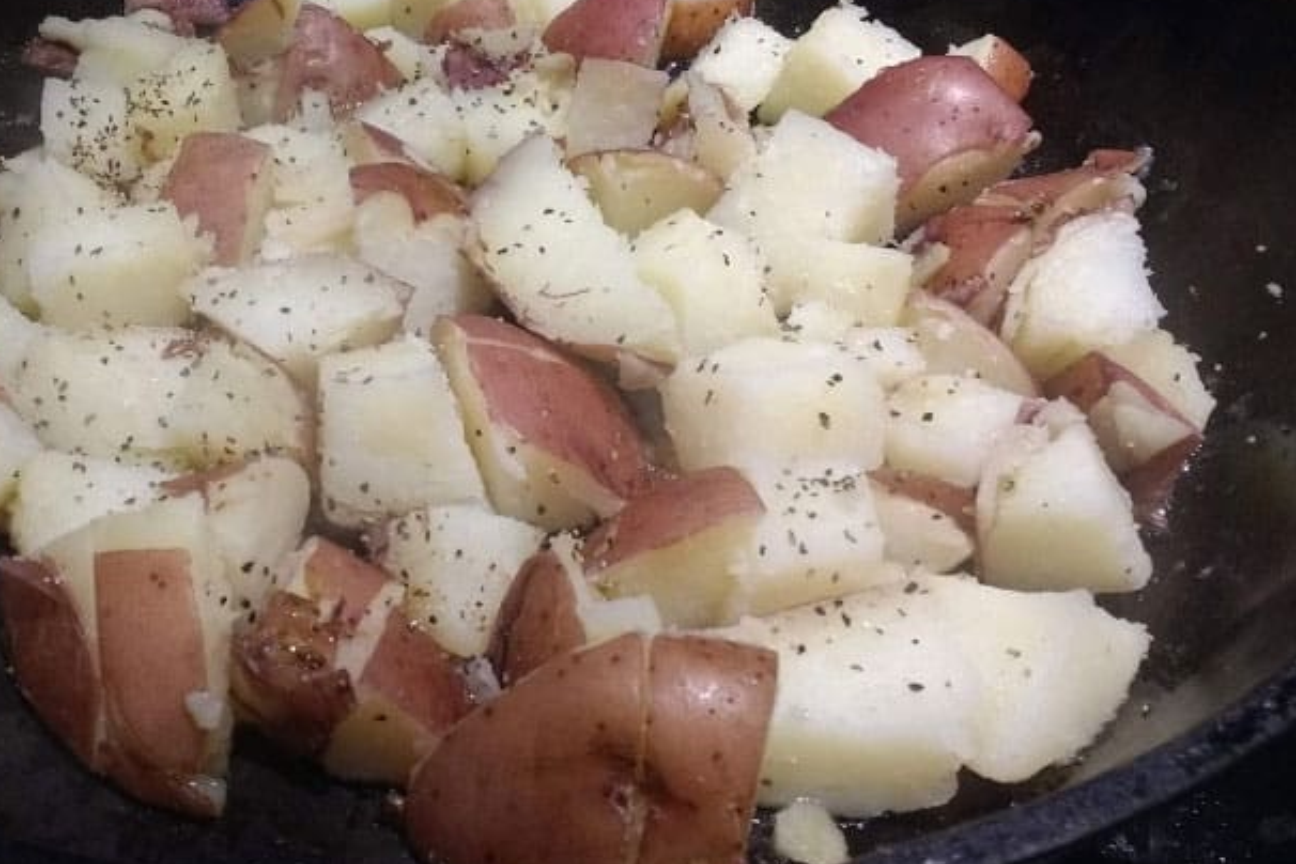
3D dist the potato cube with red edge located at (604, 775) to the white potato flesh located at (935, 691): 52 millimeters.
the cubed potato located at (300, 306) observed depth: 321 millimeters.
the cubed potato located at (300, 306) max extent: 34 millimeters.
